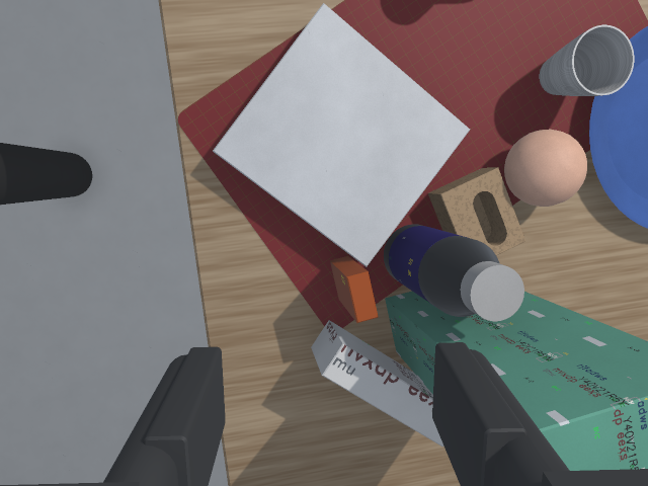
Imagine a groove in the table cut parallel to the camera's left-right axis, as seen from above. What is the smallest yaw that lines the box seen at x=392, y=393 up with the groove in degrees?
34 deg
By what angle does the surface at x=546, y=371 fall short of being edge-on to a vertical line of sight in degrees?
0 deg
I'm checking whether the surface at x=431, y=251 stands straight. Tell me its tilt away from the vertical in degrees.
1 deg
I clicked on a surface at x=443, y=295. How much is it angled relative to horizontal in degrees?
68 deg
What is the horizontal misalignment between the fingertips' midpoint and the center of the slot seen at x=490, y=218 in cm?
15.9 cm
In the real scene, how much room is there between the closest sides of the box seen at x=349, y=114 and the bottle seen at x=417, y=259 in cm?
0.8 cm
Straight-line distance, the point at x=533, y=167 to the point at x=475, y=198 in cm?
5.6 cm
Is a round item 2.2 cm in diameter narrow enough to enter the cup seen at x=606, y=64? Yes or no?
Yes
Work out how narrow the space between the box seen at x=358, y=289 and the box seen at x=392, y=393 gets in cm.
1.8 cm
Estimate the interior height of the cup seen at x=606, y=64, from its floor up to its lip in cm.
5.0 cm
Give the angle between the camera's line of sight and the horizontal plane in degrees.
79 deg
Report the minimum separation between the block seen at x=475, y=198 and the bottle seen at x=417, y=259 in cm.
0.5 cm
